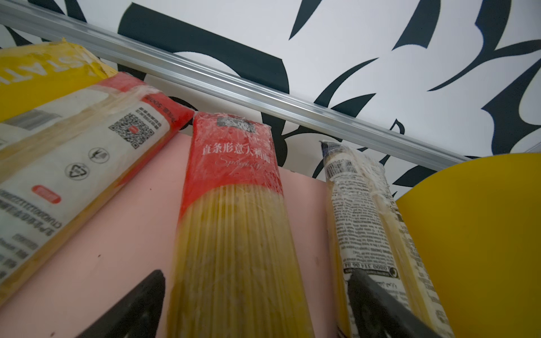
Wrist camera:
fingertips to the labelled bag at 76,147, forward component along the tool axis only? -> around 5.4cm
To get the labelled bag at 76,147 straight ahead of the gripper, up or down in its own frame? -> up
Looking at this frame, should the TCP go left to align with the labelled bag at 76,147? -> yes
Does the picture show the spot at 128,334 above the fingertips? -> no
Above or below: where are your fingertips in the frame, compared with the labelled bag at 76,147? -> below
